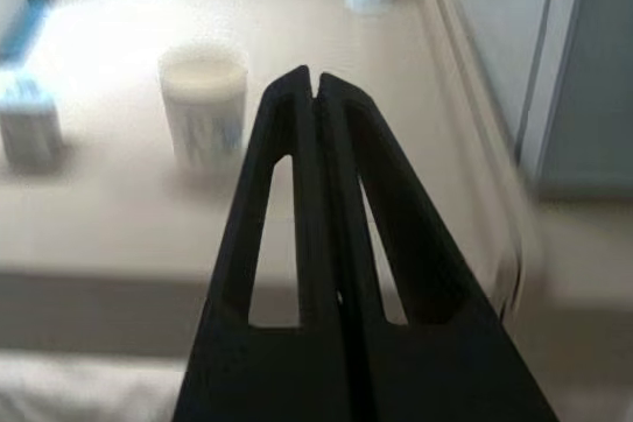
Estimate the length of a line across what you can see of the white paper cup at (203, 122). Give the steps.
Physical span: about 10.1 cm
Endpoints: (203, 43), (203, 173)
Span in the image = 173 - 43 = 130 px
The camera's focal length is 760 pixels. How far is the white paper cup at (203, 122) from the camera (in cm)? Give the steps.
Depth = focal length * physical span / span in the image = 760 * 10.1 / 130 = 59.0 cm
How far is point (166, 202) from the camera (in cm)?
58.4
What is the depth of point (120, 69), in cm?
77.4
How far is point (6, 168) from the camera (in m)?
0.63
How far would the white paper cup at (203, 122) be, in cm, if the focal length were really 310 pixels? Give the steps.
Depth = focal length * physical span / span in the image = 310 * 10.1 / 130 = 24.1 cm
